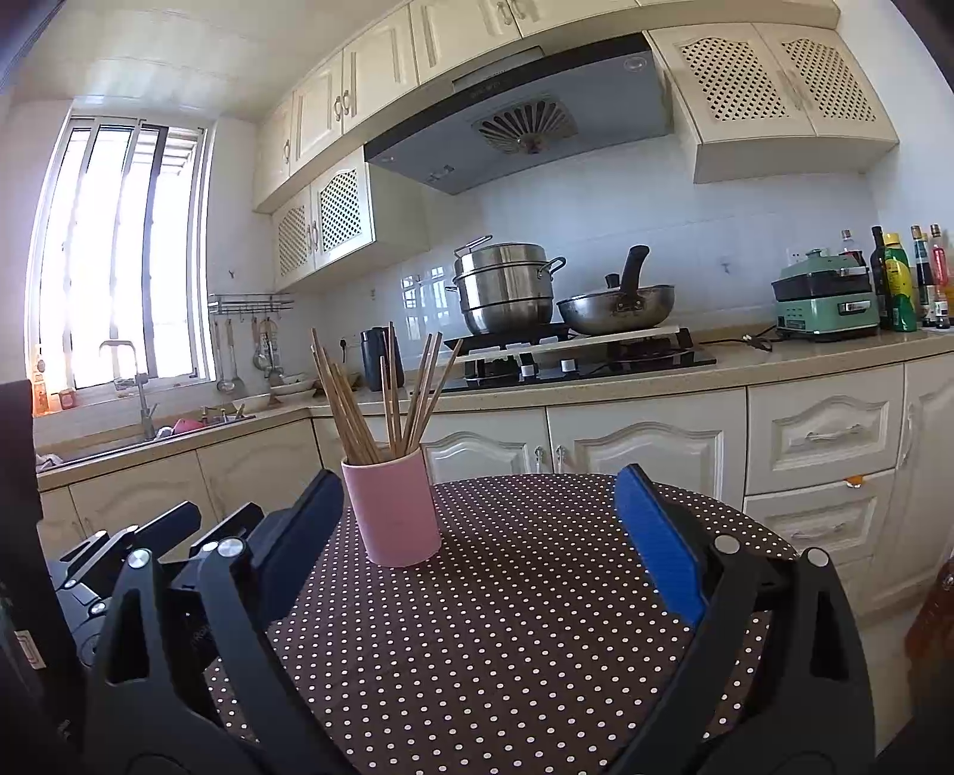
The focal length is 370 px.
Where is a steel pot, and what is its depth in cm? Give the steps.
Pixel: (505, 284)
Opposite edges: (491, 333), (513, 243)
Size in pixels = √((513 - 491)² + (333 - 243)²) = 93 px
Physical size ≈ 26.1 cm
Distance = focal length × physical size / size in pixels = 370 × 26.1 / 93 = 103.8 cm
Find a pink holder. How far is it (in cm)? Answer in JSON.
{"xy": [392, 501], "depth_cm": 31.7}
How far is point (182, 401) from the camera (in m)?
1.179
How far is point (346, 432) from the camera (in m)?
0.369
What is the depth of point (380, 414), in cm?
97.8
